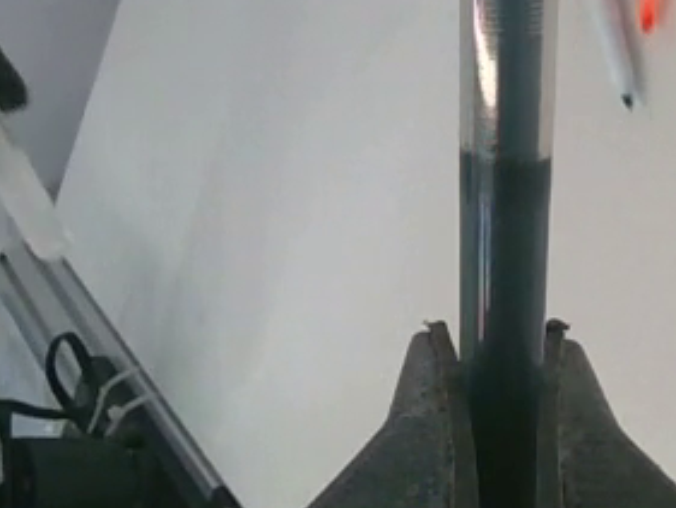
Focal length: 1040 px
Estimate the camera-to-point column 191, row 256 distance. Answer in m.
0.568
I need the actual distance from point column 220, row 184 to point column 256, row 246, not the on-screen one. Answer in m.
0.054
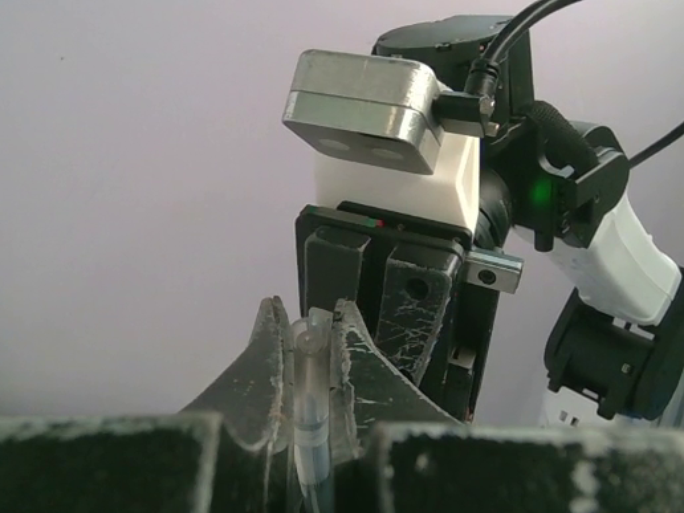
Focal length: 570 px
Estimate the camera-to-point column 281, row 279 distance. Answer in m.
0.779
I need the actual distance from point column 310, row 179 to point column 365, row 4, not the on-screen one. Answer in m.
0.217
